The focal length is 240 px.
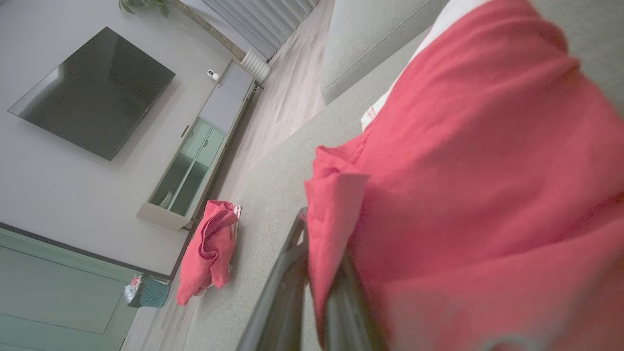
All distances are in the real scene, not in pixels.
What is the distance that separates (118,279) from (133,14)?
2899 millimetres

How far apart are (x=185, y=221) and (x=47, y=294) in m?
1.42

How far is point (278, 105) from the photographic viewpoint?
7.080ft

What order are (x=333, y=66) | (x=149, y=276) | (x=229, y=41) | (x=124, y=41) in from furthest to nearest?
(x=229, y=41), (x=124, y=41), (x=149, y=276), (x=333, y=66)

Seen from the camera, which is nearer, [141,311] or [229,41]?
[141,311]

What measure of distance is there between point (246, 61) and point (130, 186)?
6.885 feet

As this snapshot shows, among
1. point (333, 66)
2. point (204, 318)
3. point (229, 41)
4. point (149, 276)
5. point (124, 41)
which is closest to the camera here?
point (204, 318)

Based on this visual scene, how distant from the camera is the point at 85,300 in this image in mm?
2161

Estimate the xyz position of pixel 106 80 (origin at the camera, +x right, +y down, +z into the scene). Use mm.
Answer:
(-1886, -1047, 2127)

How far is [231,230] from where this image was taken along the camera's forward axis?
409 mm

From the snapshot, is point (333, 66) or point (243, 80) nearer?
point (333, 66)

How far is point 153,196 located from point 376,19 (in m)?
2.06

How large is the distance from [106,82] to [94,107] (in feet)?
0.99

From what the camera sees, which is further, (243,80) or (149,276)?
(243,80)

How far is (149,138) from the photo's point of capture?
2342mm

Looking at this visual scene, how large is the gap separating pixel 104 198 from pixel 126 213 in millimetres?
204

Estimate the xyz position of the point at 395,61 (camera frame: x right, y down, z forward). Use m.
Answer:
(0.107, -0.172, 0.307)

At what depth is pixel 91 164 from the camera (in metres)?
1.95

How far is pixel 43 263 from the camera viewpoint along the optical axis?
2.03m

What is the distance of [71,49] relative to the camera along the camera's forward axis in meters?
2.07

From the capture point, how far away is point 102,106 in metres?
2.05

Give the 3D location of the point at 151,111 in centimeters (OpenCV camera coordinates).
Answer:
(-164.1, -84.9, 242.3)

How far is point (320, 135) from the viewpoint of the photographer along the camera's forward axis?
0.36 metres
